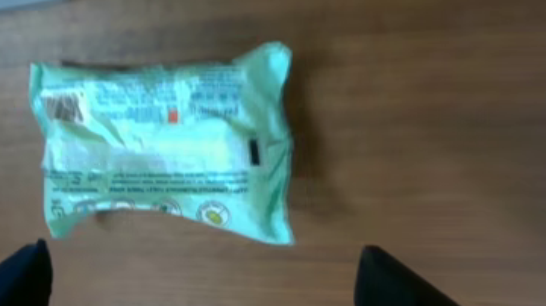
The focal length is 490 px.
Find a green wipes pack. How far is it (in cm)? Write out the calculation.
Location: (169, 140)
Endpoints: (47, 147), (292, 143)
Span in the image = sqrt((292 - 47)^2 + (147 - 143)^2) = 245 px
Real span ≈ 10.8 cm
Distance = focal length * real span / span in the image = 490 * 10.8 / 245 = 21.6 cm
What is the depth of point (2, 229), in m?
0.271
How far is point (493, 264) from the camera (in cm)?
20.2
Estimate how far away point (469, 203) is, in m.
0.202
